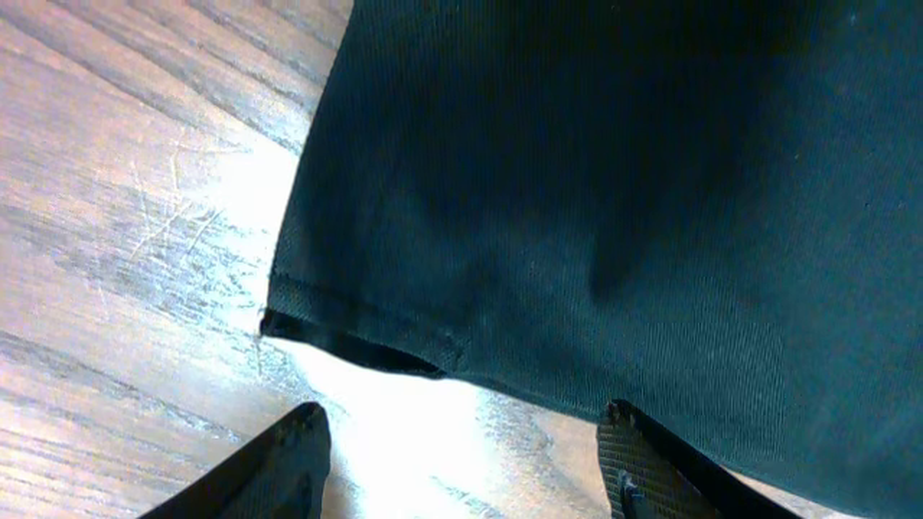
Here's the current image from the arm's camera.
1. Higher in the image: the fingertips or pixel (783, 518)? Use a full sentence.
In the image, the fingertips appear higher than pixel (783, 518).
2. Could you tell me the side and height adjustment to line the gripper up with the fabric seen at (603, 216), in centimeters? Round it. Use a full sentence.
The sideways and vertical offset from the gripper's axis to the fabric seen at (603, 216) is 3cm right and 3cm up.
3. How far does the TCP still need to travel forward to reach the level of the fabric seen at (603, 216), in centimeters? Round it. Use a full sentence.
Projected onto the approach axis, the distance from the fingertips to the fabric seen at (603, 216) comes to 3cm.
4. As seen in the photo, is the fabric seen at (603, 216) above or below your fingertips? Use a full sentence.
In the photo, the fabric seen at (603, 216) is above the fingertips.
